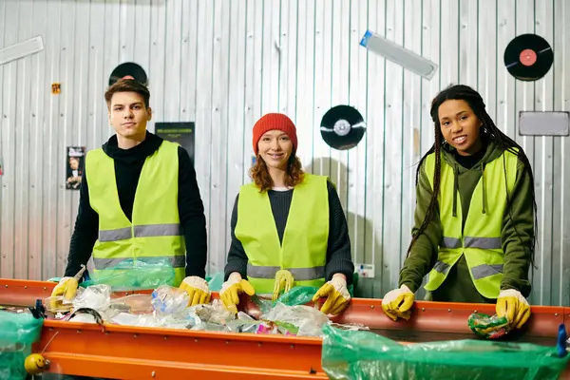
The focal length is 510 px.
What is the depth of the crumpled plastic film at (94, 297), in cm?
180.3
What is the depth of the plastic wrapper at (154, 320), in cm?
162.1
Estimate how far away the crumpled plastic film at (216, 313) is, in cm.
171.5
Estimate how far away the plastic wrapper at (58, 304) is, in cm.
186.5
